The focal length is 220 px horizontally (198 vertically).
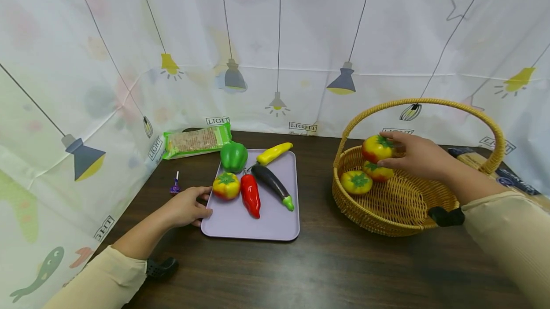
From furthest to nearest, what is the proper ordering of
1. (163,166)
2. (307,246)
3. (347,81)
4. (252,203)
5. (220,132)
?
(220,132) > (163,166) > (347,81) > (252,203) > (307,246)

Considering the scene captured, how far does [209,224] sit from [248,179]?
0.147 metres

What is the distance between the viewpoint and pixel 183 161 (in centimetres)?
65.2

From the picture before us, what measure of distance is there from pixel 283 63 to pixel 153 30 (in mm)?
343

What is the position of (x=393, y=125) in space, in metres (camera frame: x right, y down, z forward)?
(0.363, -0.098, 0.685)

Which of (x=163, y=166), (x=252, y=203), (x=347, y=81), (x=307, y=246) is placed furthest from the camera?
(x=163, y=166)

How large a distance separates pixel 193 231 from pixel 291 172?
288mm

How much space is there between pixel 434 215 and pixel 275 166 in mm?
362

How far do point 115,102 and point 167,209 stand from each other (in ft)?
0.867

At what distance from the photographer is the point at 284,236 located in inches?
18.13

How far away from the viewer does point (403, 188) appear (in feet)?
1.823

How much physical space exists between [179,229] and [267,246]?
0.649 ft

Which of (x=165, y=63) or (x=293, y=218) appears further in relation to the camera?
(x=165, y=63)

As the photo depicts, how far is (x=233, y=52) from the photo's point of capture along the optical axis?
567mm

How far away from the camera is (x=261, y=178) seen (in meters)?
0.560

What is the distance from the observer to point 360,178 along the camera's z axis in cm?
50.3

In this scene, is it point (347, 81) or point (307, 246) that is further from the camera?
point (347, 81)

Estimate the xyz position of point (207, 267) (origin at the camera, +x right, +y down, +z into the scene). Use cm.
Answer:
(-13.3, 24.5, 41.8)

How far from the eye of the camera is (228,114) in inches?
29.04

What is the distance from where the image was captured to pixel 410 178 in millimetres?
576

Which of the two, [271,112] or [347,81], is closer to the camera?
[347,81]

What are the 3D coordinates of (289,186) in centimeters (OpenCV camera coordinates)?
(3.7, 9.0, 54.8)

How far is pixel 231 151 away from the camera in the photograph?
581mm
